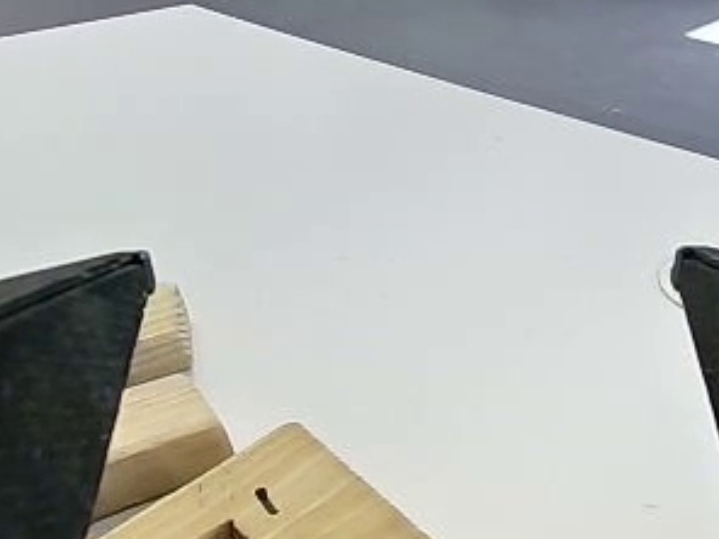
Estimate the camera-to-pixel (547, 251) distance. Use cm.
approximately 35.7cm
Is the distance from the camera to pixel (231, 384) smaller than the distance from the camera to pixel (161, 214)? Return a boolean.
true
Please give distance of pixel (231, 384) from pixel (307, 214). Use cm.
approximately 13.6cm
